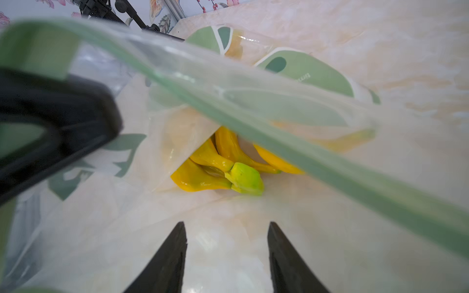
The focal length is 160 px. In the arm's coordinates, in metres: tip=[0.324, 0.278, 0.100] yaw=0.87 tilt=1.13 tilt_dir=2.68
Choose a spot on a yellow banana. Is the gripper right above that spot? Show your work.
Yellow banana: pixel (189, 177)
Going straight down, the gripper lands at: (269, 246)
Offset right in the picture ~ -0.069 m
Offset up in the picture ~ 0.059 m
Picture right, in the arm's axes = (cos(yaw), sin(yaw)) = (cos(0.87), sin(0.87)) = (0.645, 0.764)
Picture up, in the arm's axes = (-sin(yaw), cos(yaw)) = (-0.764, 0.645)
Move = offset right * picture right + offset up * picture up = -0.069 * (0.645, 0.764) + 0.059 * (-0.764, 0.645) = (-0.090, -0.015) m
New position = tip + move = (0.324, 0.278) + (-0.090, -0.015) = (0.234, 0.263) m
Length of the move = sqrt((-0.090)**2 + (-0.015)**2) = 0.091 m
Lined up (within 0.02 m)? 0.091 >= 0.02, so no
